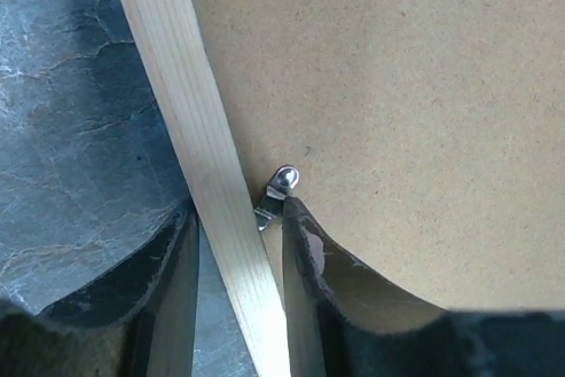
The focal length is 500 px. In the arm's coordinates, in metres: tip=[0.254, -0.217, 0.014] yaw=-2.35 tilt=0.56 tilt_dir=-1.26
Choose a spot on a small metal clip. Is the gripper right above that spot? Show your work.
Small metal clip: at (284, 179)
Going straight down, the gripper lands at: (238, 206)
Gap right in the picture ~ 0.014 m
Gap up in the picture ~ 0.007 m
Picture right, in the arm's axes = (cos(yaw), sin(yaw)) = (cos(-2.35), sin(-2.35)) = (-0.703, -0.711)
Picture up, in the arm's axes = (-sin(yaw), cos(yaw)) = (0.711, -0.703)
Move = gap right * picture right + gap up * picture up = 0.014 * (-0.703, -0.711) + 0.007 * (0.711, -0.703) = (-0.005, -0.015) m
New position = tip + move = (0.254, -0.217) + (-0.005, -0.015) = (0.249, -0.232) m
Distance to move = sqrt((-0.005)**2 + (-0.015)**2) = 0.016 m
Lined up (within 0.02 m)? 0.016 < 0.02, so yes
